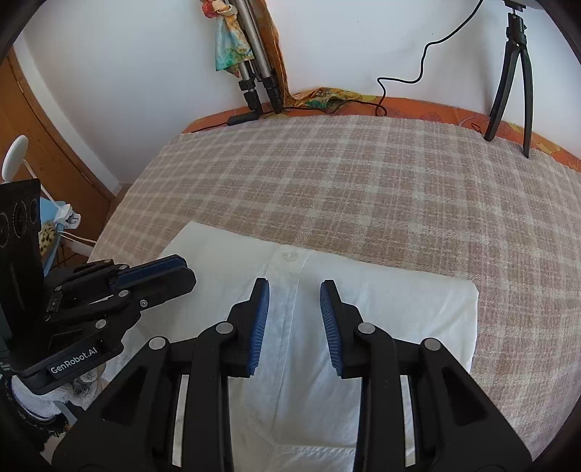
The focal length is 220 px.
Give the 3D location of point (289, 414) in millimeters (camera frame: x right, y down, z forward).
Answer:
(-2, 108, 97)

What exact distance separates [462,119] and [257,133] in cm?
33.6

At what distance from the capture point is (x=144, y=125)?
60.9cm

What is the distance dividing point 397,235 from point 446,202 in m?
0.066

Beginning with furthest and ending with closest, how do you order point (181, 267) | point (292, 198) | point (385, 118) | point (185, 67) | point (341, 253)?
point (185, 67) → point (385, 118) → point (292, 198) → point (341, 253) → point (181, 267)

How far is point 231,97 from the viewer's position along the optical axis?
0.433 m

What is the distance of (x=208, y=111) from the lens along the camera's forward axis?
488 mm

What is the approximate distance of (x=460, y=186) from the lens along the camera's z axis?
18.0 cm

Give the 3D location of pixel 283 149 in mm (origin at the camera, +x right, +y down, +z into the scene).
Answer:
(-12, -106, 288)

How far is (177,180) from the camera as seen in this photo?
0.337 metres

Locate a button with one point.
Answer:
(288, 255)

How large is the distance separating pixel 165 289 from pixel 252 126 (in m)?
0.326

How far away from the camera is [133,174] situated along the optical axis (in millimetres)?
1033

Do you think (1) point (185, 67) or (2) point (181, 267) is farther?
(1) point (185, 67)

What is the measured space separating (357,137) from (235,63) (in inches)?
9.52

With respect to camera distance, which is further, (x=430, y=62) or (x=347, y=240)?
(x=430, y=62)

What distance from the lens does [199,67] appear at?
0.371 metres

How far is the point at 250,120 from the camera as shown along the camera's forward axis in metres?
0.382
